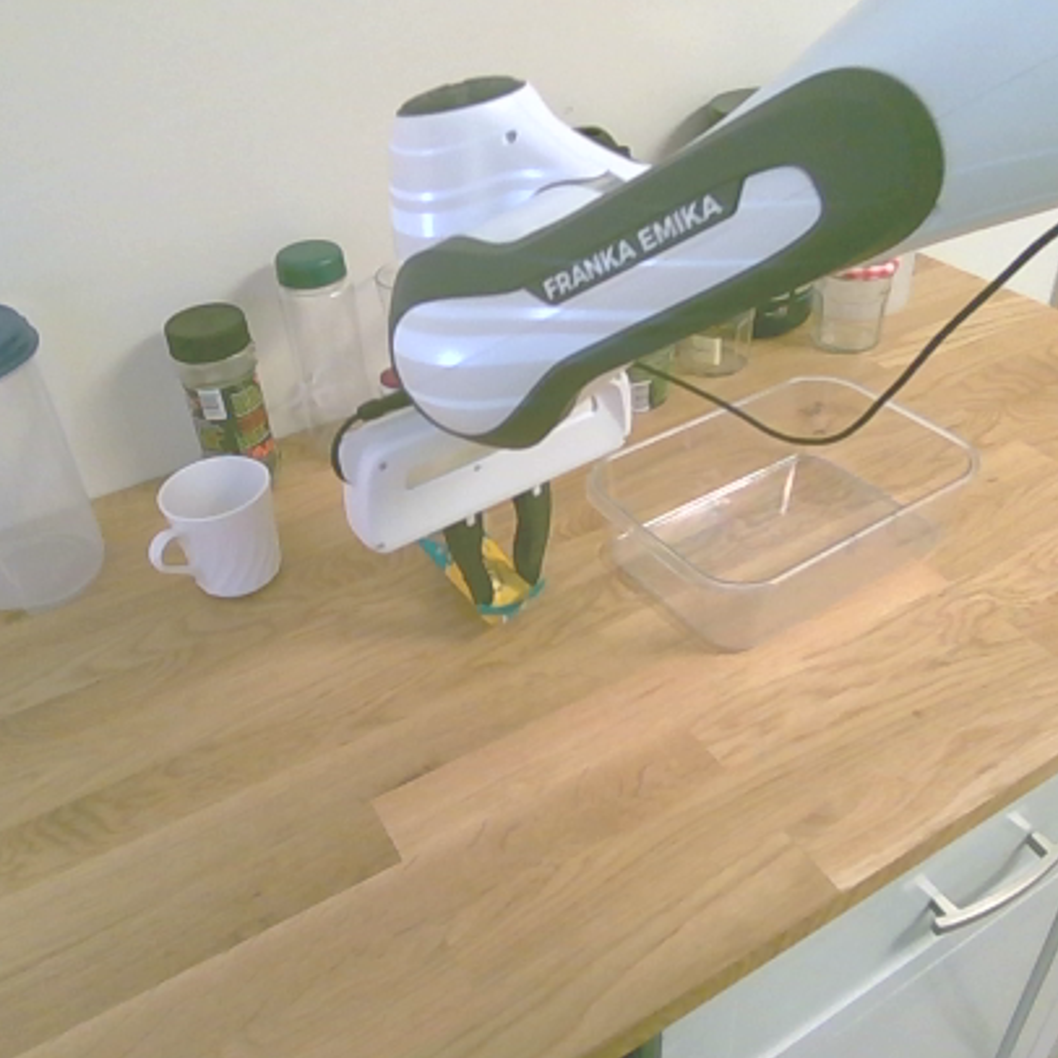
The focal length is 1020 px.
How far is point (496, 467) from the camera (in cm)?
63.6
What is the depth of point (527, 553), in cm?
70.6
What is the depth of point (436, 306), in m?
0.428
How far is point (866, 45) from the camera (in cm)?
31.9
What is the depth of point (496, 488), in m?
0.645
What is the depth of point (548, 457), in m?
0.656
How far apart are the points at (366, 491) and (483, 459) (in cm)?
7.8
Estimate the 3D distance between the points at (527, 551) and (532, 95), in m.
0.307
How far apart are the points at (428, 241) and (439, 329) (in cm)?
11.6
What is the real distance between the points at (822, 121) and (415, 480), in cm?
34.5
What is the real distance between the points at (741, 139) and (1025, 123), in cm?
8.5
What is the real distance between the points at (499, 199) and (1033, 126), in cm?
26.2
